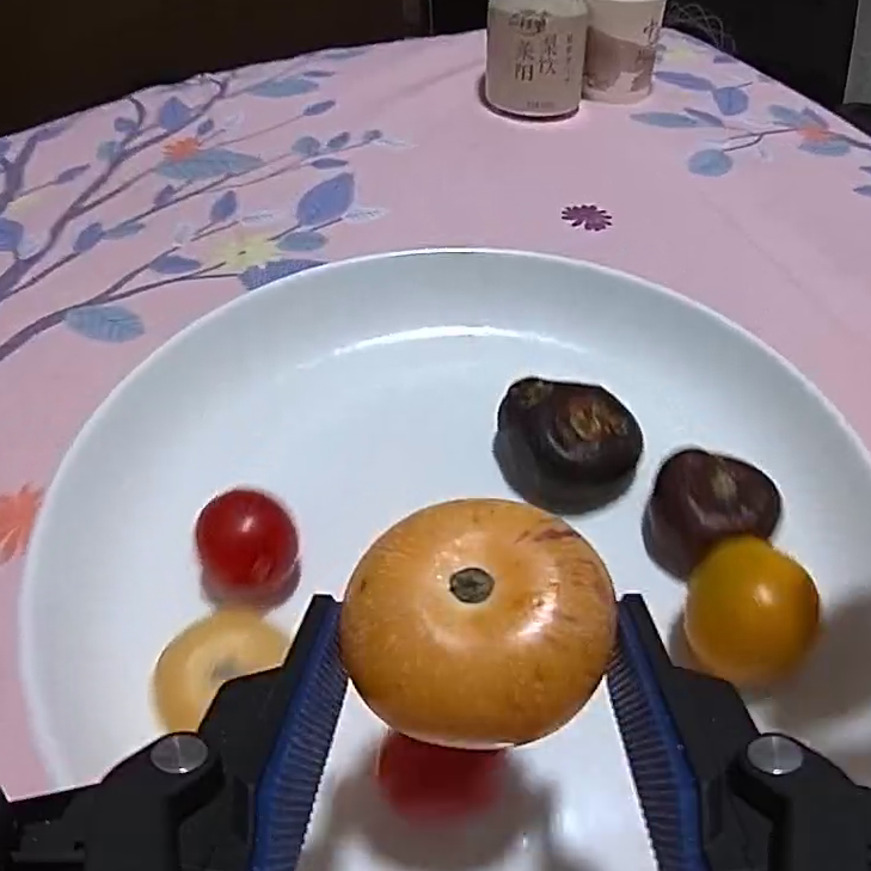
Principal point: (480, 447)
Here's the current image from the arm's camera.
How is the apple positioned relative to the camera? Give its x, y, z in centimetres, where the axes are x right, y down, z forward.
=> 0.0, 2.7, 10.4
